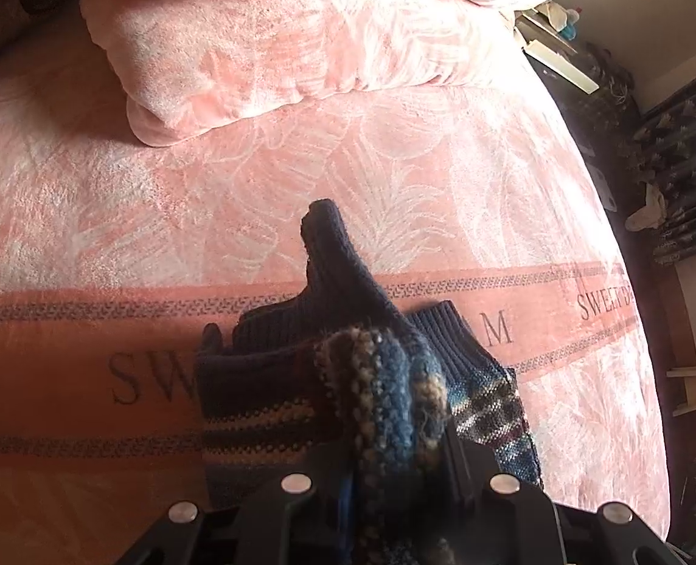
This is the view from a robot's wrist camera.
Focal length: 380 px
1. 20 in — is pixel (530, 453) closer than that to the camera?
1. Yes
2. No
1
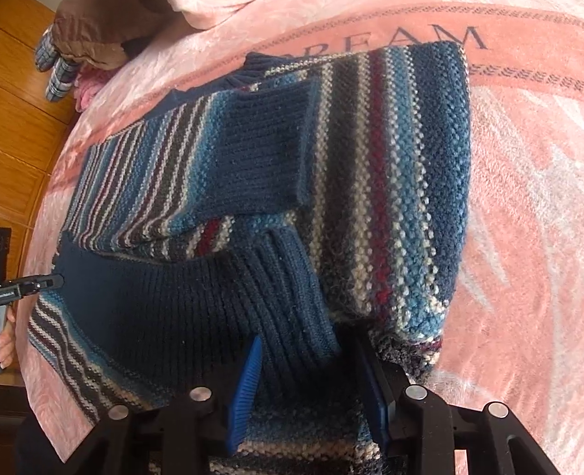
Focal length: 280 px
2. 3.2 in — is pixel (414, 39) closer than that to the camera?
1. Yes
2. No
2
